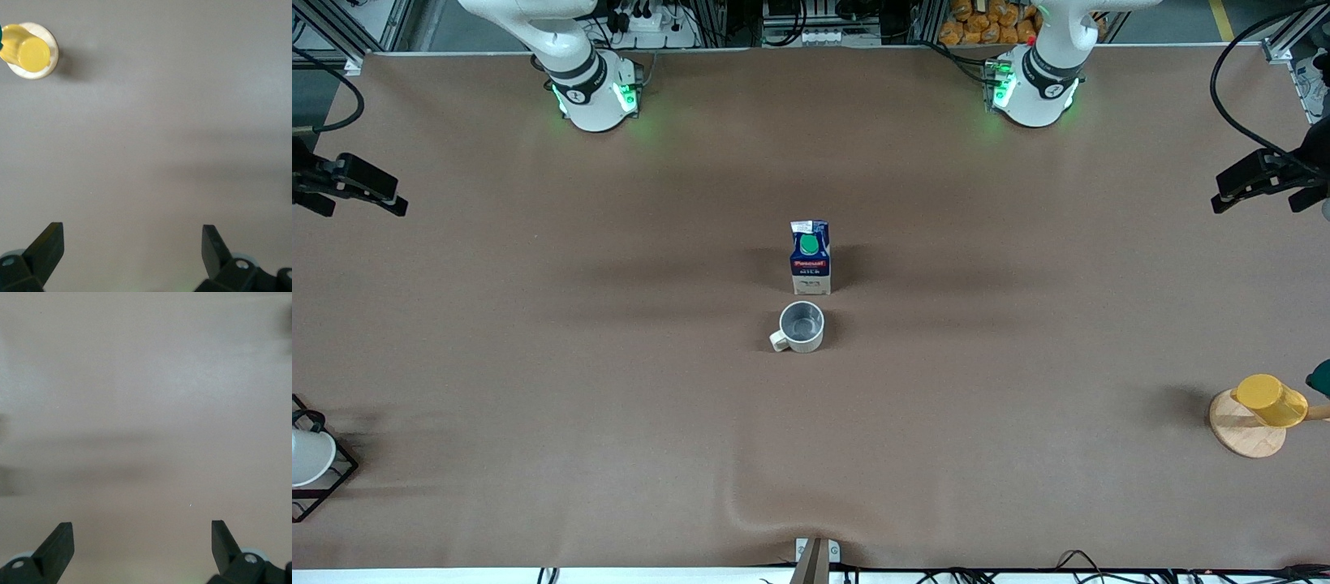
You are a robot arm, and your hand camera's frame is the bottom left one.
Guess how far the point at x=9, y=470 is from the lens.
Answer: 66.3cm.
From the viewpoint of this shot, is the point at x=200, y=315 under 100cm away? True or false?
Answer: True.
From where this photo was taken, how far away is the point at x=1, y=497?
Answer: 67.8cm.
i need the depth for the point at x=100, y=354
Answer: 59.0cm.
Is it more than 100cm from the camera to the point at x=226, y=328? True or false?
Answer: False.
